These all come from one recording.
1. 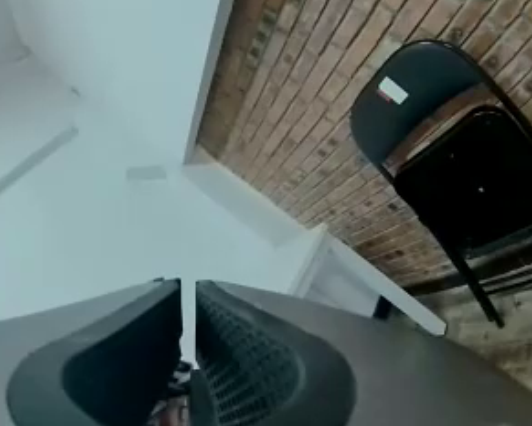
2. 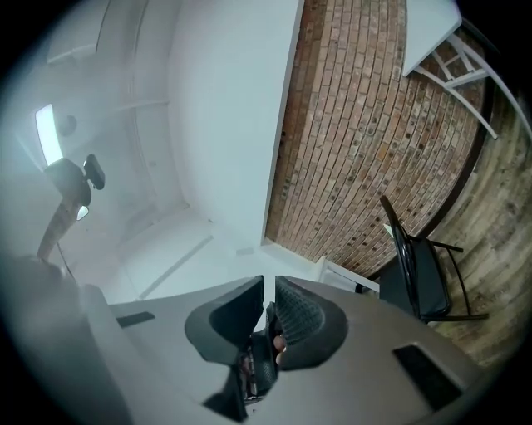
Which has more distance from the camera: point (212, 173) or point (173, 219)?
Looks like point (173, 219).
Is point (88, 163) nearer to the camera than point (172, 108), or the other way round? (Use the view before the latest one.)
It looks like point (172, 108) is nearer.
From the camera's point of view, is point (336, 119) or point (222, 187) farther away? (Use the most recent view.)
It would be point (222, 187).
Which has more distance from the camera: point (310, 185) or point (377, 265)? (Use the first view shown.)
Probably point (377, 265).
